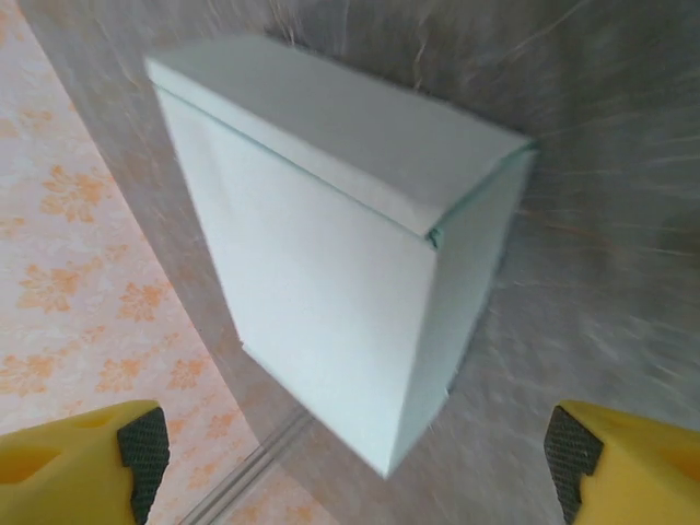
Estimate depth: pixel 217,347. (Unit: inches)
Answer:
20.0 inches
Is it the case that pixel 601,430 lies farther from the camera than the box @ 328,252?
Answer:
No
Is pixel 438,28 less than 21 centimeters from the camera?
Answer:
Yes
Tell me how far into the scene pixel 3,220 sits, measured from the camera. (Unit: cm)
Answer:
35.9 centimeters
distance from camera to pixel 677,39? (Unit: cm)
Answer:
7.3 centimeters
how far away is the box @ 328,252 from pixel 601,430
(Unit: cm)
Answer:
7.0 centimeters
